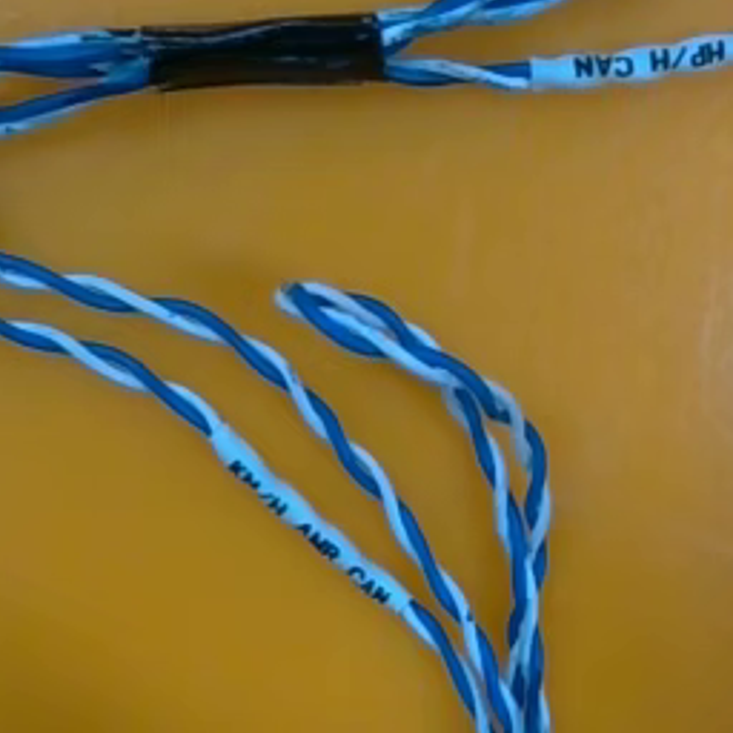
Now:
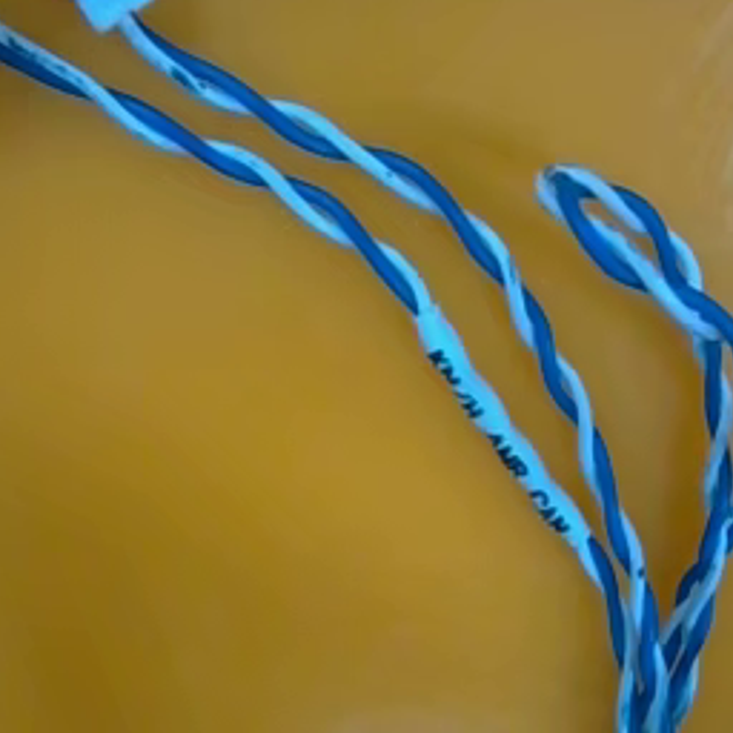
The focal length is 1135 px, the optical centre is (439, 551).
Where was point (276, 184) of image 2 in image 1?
[71, 347]
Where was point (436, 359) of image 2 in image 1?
[236, 469]
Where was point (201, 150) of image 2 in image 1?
[6, 329]
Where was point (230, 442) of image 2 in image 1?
[67, 576]
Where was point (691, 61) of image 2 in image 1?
[402, 208]
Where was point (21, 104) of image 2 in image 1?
out of view
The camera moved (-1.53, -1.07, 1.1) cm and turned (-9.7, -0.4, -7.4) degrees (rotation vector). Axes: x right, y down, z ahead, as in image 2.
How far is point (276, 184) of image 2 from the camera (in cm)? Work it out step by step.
Match in image 1: (71, 347)
Lens distortion: small
Corrected for the turn = (71, 347) rotated by (9.7, 0.4, 7.4) degrees = (105, 93)
Parallax in x = 105 − 276 = -171 px
Pixels from centre = 105 − 439 = -334 px
Depth = (focal length × move right − pixels from centre × move ahead) / parallax = (1135 × (-1.53) − (-334) × 1.1) / (-171) = (-1736.55 − (-367.4)) / (-171) = -1369.15 / (-171) = 8.0 cm
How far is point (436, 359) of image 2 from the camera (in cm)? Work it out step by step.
Match in image 1: (236, 469)
Lens distortion: small
Corrected for the turn = (236, 469) rotated by (9.7, 0.4, 7.4) degrees = (264, 246)
Parallax in x = 264 − 436 = -172 px
Pixels from centre = 264 − 439 = -175 px
Depth = (focal length × move right − pixels from centre × move ahead) / parallax = (1135 × (-1.53) − (-175) × 1.1) / (-172) = (-1736.55 − (-192.5)) / (-172) = -1544.05 / (-172) = 9.0 cm
